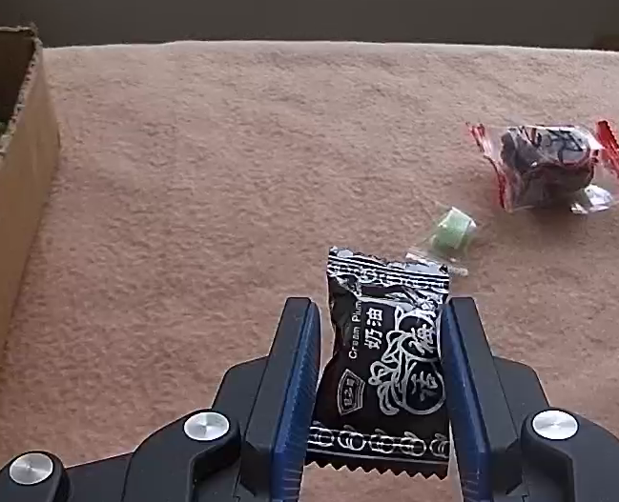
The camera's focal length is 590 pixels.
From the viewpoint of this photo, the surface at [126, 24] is 743 mm away.
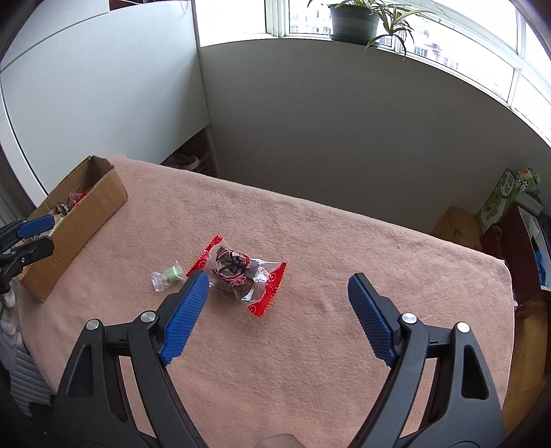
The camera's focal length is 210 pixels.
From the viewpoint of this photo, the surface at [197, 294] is 96 mm away.
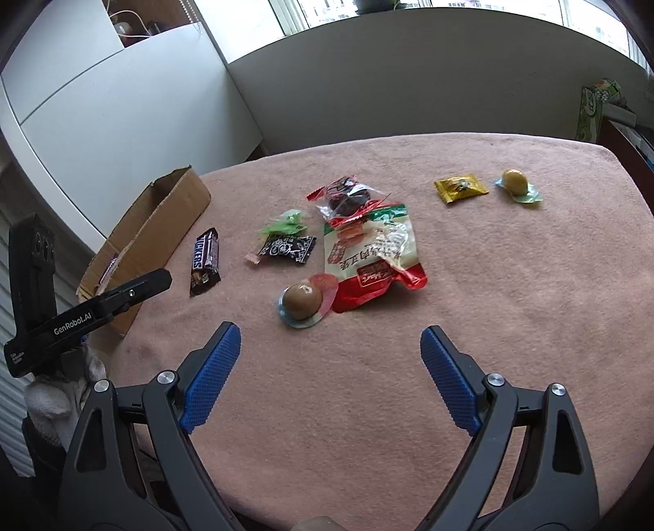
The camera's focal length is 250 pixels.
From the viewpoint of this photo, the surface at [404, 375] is 133 mm away.
